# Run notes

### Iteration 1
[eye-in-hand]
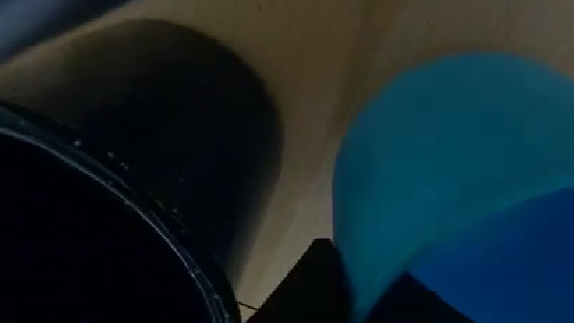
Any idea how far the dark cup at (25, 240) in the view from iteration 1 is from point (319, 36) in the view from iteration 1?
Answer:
Looks like 11.1 centimetres.

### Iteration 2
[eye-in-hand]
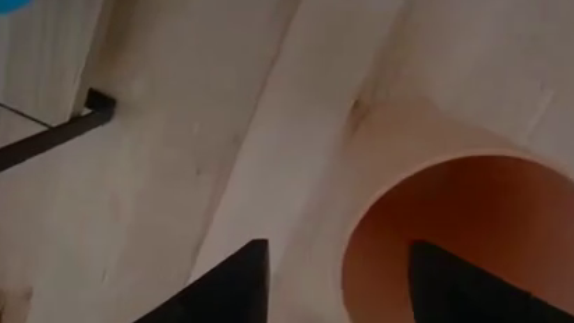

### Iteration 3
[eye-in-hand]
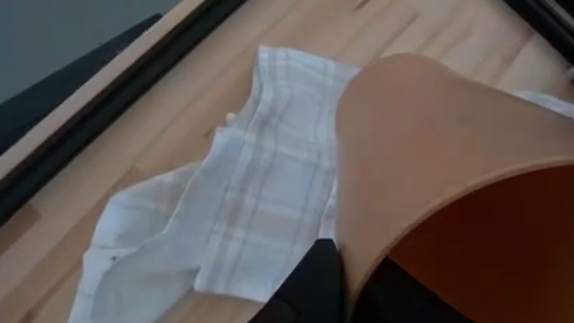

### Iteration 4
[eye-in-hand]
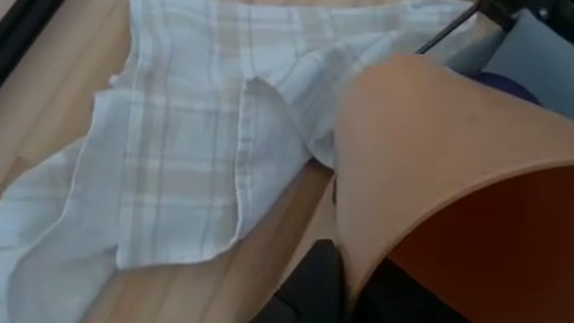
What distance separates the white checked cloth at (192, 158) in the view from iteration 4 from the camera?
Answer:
Around 34.8 centimetres.
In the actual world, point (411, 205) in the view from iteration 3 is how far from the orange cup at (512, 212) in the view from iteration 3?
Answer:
About 8.4 centimetres.
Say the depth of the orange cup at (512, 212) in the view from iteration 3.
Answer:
Depth: 14.4 centimetres.
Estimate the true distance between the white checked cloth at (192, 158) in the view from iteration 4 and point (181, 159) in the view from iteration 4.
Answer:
Approximately 0.9 centimetres.
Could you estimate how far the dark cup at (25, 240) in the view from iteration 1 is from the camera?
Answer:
Estimated at 13.6 centimetres.
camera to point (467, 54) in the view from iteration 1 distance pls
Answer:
Estimated at 14.3 centimetres.
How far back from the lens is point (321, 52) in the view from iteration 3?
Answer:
45.8 centimetres or so.
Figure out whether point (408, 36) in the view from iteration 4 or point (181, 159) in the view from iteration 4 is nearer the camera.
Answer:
Point (181, 159) in the view from iteration 4, I think.
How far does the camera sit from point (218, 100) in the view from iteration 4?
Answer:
35.9 centimetres, roughly.
